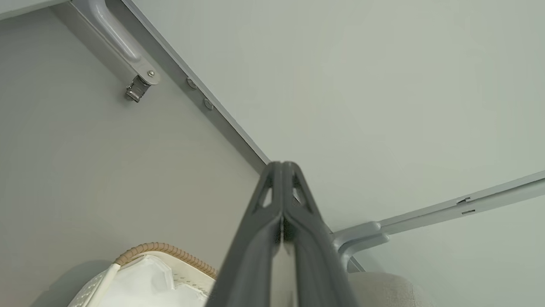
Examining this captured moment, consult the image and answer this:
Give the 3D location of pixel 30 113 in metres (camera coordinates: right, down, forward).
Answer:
(-0.402, -0.067, 0.460)

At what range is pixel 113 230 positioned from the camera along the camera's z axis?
0.49 meters

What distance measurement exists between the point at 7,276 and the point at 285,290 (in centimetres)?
60.3

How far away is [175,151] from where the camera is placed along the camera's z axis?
67.1 centimetres

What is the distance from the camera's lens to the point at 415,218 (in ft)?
2.81

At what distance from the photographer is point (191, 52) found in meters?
0.68

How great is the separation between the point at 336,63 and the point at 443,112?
26.9 cm

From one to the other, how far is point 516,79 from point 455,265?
0.66 metres

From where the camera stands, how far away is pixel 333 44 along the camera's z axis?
600 mm

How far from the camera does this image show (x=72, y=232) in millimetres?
443

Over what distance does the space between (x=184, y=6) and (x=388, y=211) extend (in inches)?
30.48

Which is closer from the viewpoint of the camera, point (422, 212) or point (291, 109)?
point (291, 109)

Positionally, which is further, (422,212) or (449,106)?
(422,212)

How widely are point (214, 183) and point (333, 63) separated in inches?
16.07

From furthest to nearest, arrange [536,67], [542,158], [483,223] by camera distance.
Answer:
[483,223]
[542,158]
[536,67]

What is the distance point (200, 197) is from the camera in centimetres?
67.7

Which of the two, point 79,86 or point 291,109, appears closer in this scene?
point 79,86

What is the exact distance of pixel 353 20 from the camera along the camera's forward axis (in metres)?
0.56

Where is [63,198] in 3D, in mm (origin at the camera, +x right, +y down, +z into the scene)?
(-337, 73, 451)

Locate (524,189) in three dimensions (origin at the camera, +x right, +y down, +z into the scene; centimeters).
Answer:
(65.5, 9.4, 71.4)

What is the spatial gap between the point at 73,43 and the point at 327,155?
639mm

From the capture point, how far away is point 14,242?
15.00 inches

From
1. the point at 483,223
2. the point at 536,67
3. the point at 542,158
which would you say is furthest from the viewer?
the point at 483,223
